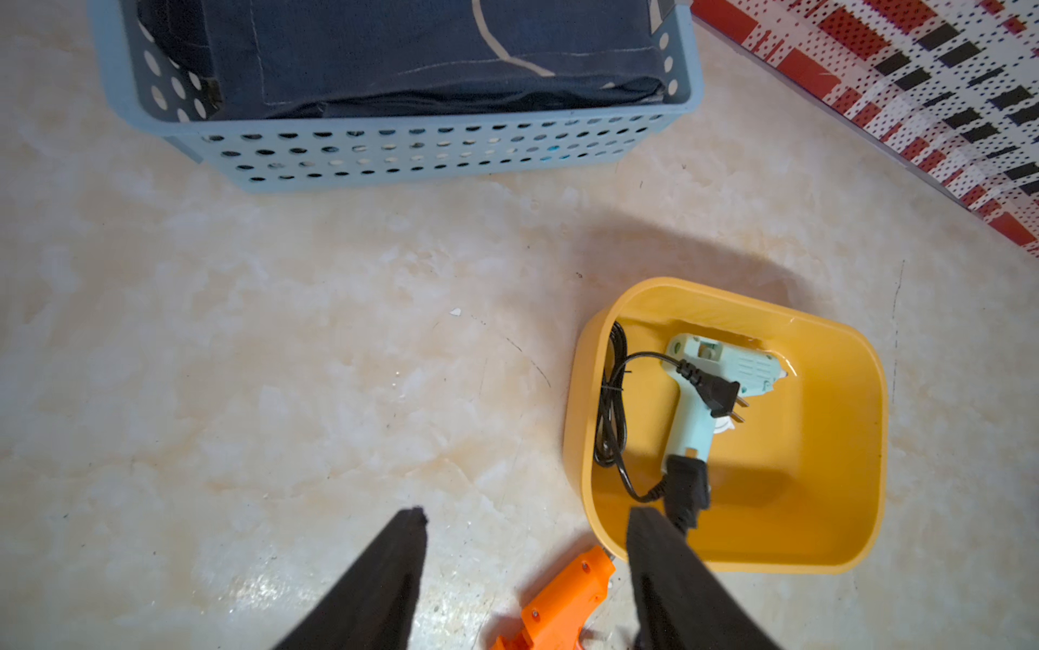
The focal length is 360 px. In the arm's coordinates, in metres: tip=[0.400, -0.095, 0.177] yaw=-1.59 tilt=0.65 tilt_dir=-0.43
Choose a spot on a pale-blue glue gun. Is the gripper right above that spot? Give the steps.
Pale-blue glue gun: pixel (730, 362)
Spot straight below the gripper: (455, 428)
Offset right in the image ≈ 0.206 m
Offset up in the image ≈ 0.042 m
Image right, in the arm's axes = (cos(yaw), sin(yaw)) = (cos(-1.59), sin(-1.59)) = (-0.019, -1.000)
Image up, in the arm's axes = (-sin(yaw), cos(yaw)) = (1.000, -0.019)
Move = offset right × image right + offset up × image up = 0.206 × (-0.019, -1.000) + 0.042 × (1.000, -0.019) = (0.038, -0.207) m
Target = tip + move = (0.400, -0.095) + (0.038, -0.207) = (0.438, -0.302) m
Length of the move = √(0.038² + (-0.207)²) = 0.210 m
Lined up (within 0.02 m)? 0.210 ≥ 0.02, so no
